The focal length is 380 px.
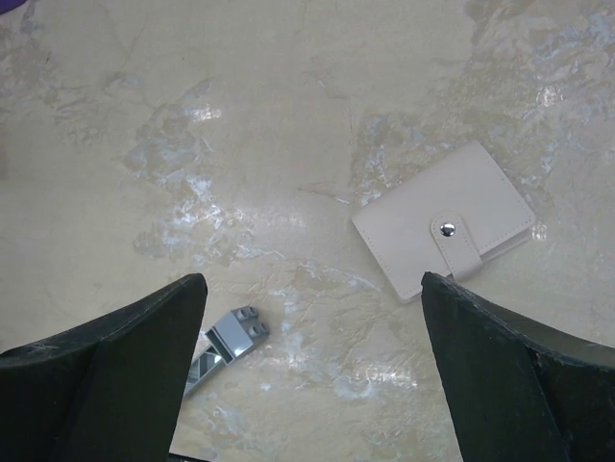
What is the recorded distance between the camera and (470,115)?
278 millimetres

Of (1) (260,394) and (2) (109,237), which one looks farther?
(2) (109,237)

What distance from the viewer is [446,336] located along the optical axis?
4.84 inches

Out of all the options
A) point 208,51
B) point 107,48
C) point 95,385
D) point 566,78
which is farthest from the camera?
point 107,48

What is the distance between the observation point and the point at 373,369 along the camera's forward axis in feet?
0.947

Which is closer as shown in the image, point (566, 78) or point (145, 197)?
point (566, 78)

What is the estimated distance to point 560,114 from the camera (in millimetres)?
261

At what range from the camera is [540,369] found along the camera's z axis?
0.234 feet

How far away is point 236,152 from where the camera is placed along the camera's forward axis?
0.330 meters

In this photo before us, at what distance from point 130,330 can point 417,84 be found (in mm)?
273

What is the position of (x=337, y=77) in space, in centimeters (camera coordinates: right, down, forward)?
(1.8, -13.0, 30.8)

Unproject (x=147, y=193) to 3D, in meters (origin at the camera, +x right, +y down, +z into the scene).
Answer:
(-0.158, -0.040, 0.354)

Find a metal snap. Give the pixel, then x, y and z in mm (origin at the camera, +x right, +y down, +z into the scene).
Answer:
(445, 230), at (89, -4, 258)

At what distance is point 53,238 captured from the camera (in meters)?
0.384

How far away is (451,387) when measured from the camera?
4.64 inches

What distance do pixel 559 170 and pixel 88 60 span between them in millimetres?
441

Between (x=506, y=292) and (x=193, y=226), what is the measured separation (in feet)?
0.851

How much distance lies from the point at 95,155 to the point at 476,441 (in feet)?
1.321
